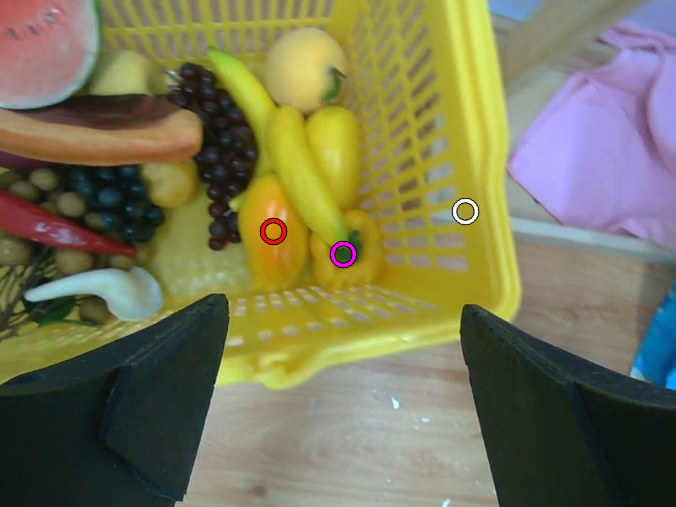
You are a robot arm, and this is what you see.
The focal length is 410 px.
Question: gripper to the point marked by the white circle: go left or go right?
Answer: right

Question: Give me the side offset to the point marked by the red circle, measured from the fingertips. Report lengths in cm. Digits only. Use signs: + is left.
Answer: +7

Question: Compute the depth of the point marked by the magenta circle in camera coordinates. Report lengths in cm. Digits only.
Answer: 38

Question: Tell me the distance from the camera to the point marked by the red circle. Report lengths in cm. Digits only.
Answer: 38

